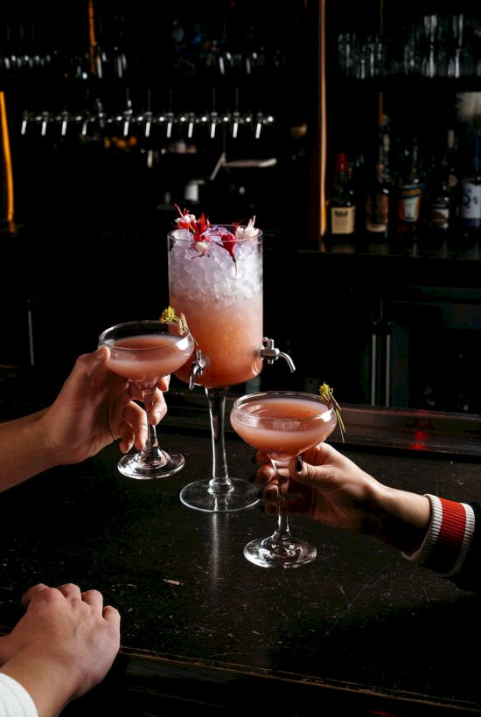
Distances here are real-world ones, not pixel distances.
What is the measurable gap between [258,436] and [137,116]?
2.87m

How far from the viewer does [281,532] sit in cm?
129

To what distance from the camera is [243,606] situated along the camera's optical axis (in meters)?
1.14

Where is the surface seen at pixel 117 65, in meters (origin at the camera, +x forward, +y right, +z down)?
(3.94, -0.57, -1.35)

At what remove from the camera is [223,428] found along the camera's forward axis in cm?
155

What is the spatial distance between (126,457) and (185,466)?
12cm

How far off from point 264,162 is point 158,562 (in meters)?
2.98

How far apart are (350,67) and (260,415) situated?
2.67 meters

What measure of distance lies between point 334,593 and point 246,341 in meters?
0.53

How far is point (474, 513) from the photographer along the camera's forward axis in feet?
3.95

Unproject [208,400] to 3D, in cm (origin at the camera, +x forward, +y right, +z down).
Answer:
(175, -7, 8)

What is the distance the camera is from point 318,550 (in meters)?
1.28

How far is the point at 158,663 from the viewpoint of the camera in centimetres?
103

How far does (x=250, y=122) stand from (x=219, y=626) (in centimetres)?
286

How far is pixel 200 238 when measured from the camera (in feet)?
4.81

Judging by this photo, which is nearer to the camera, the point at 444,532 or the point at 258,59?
the point at 444,532

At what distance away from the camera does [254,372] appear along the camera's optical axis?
1586mm

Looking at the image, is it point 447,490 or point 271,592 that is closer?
point 271,592

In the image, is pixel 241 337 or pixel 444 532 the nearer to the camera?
pixel 444 532

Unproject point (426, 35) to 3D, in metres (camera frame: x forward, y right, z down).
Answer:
(3.45, 0.75, -1.30)

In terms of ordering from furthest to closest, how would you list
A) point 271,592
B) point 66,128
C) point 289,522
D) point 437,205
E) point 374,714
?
point 66,128 → point 437,205 → point 289,522 → point 271,592 → point 374,714

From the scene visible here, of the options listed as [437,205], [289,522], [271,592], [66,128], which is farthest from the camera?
[66,128]

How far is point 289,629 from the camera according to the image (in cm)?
108
